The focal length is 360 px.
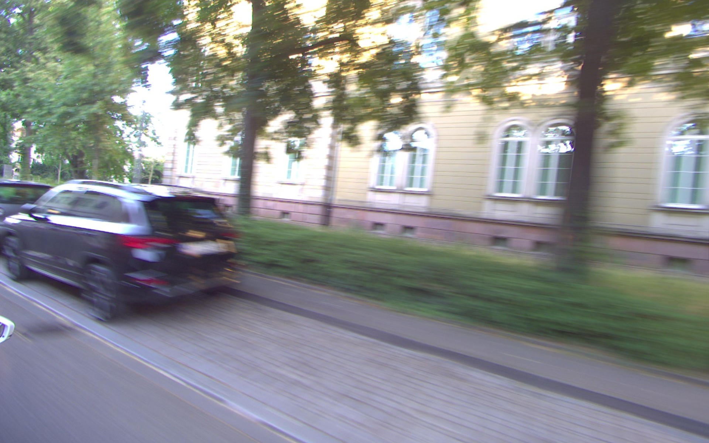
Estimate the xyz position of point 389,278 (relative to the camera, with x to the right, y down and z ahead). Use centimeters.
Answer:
(54, 74, 595)

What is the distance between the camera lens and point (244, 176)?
8.86 metres

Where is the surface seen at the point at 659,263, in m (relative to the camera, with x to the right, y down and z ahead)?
(11.55, 1.19, 13.86)

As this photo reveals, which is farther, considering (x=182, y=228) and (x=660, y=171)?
(x=660, y=171)

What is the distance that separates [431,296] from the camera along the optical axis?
5508 millimetres

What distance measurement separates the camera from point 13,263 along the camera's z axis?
572 cm

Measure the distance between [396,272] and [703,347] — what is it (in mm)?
3569

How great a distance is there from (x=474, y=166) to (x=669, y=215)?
25.1 feet

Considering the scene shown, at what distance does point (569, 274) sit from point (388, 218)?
1446 cm

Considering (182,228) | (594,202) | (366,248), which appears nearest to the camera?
(182,228)

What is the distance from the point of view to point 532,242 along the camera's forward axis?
632 inches

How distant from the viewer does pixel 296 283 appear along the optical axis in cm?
642

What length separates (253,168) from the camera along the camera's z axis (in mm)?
8958

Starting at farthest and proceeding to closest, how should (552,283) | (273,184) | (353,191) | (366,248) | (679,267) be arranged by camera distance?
(273,184) → (353,191) → (679,267) → (366,248) → (552,283)

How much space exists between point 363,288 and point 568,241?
3109mm

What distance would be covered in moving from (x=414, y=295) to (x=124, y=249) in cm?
385

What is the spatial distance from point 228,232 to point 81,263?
1.81m

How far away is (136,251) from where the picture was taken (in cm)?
413

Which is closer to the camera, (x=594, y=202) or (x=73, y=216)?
(x=73, y=216)

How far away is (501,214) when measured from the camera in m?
16.8

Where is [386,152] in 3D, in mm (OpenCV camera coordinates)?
(995, -2526, 12139)

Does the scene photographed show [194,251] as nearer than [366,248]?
Yes

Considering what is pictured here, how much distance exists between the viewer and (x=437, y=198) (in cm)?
1839
